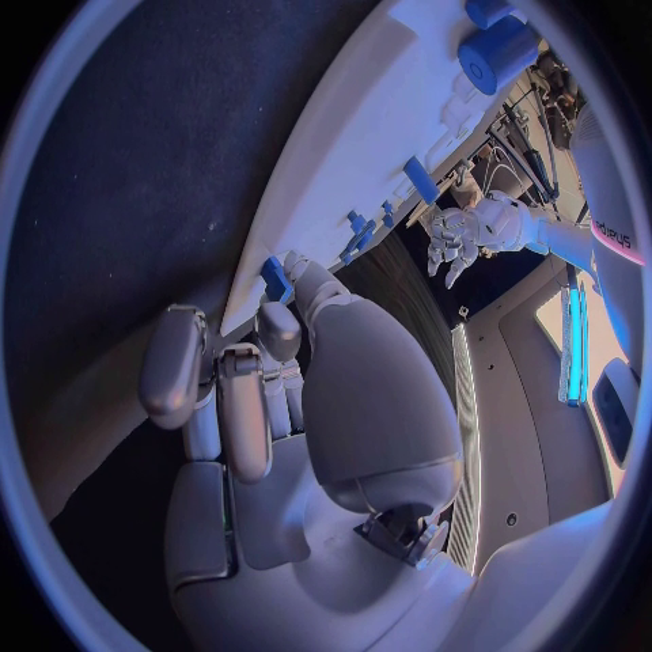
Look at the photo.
Question: The spot at pixel (222, 254) is how far from the camera? I need it in cm.
Answer: 9.5 cm

Question: The spot at pixel (385, 177) is how far from the camera? I need it in cm.
Answer: 12.6 cm

Question: The spot at pixel (313, 189) is how far from the camera? I need it in cm.
Answer: 7.5 cm

Question: The spot at pixel (208, 200) is how far from the camera? I need it in cm.
Answer: 6.1 cm

Question: The spot at pixel (231, 269) is how far from the camera? I need it in cm.
Answer: 11.5 cm

